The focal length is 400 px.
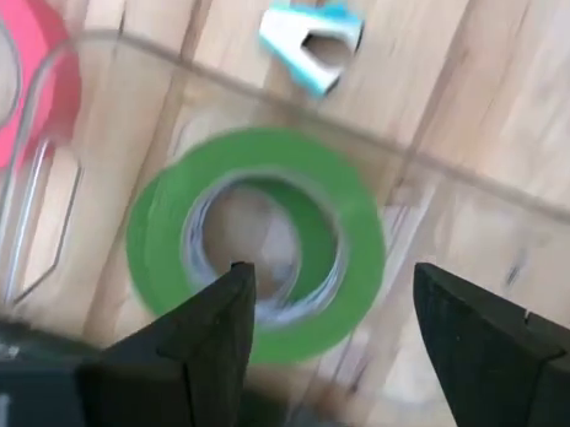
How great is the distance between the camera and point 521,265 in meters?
0.238

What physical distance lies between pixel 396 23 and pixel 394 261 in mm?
140

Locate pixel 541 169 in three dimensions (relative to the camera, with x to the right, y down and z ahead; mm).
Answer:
(151, -26, 226)

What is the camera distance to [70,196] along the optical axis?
10.34 inches

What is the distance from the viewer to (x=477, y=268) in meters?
0.241

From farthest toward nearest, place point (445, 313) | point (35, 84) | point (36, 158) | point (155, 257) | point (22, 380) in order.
point (36, 158) > point (35, 84) > point (155, 257) > point (445, 313) > point (22, 380)

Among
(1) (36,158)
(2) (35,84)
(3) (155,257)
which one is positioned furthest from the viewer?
(1) (36,158)

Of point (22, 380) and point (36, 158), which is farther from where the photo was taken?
point (36, 158)

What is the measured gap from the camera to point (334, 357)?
26.4 cm

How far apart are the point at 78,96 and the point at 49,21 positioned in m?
0.042

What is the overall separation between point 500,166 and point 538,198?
3.1 cm

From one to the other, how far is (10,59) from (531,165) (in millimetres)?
321

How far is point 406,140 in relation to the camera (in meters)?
0.232

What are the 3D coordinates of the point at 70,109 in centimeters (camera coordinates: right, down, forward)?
(-12.9, -6.3, 24.4)

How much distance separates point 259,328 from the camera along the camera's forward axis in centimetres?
21.1

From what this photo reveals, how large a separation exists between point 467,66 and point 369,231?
0.115 metres

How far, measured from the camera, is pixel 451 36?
0.218 metres

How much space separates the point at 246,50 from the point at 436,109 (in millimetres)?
116

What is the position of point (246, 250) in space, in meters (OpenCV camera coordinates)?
(-0.024, 0.024, 0.255)

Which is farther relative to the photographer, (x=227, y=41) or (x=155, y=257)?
(x=227, y=41)

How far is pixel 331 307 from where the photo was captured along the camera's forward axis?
203mm

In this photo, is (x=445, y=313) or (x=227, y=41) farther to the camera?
(x=227, y=41)

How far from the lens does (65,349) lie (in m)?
0.275
